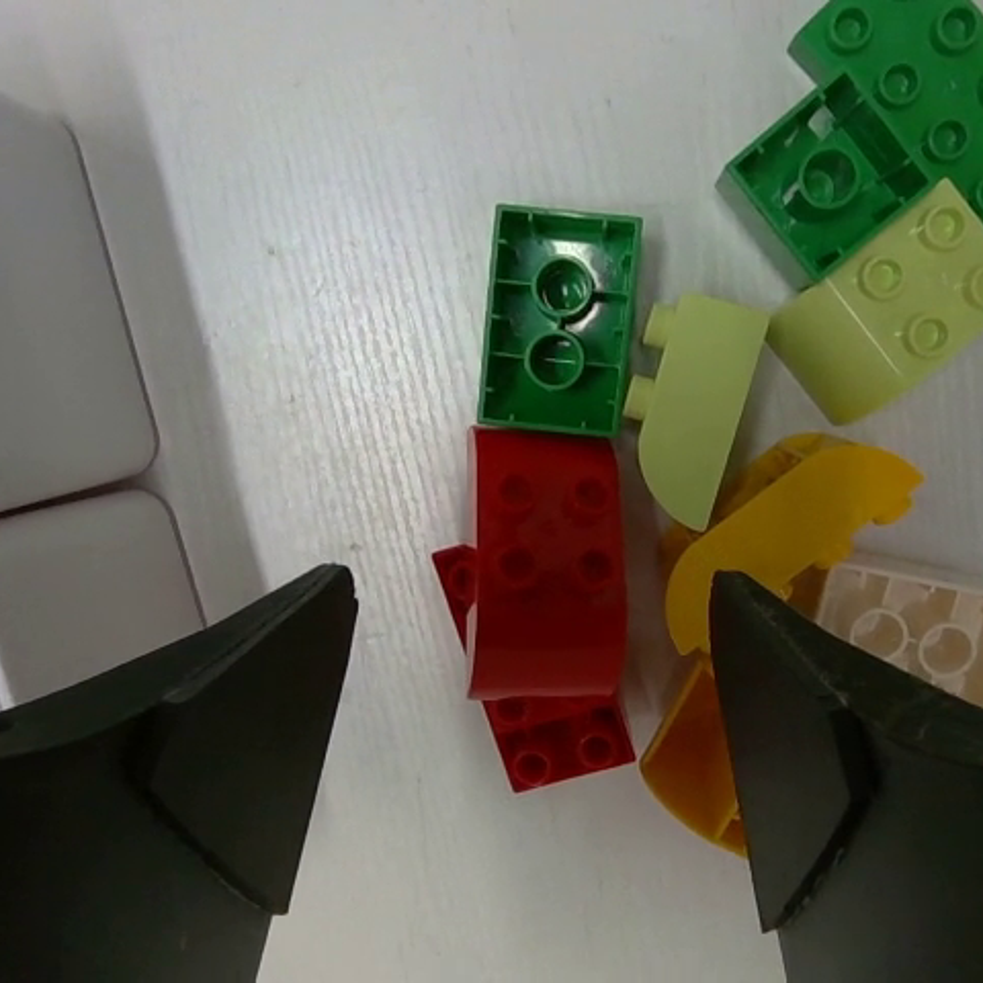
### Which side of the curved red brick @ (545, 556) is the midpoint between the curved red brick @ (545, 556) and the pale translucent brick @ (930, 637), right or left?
Right.

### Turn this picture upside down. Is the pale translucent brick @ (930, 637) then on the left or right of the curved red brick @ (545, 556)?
Left.

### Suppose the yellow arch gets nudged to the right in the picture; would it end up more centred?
No.

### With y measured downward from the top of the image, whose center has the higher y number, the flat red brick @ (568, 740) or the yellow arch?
The flat red brick.

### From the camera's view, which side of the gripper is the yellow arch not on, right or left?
Left.

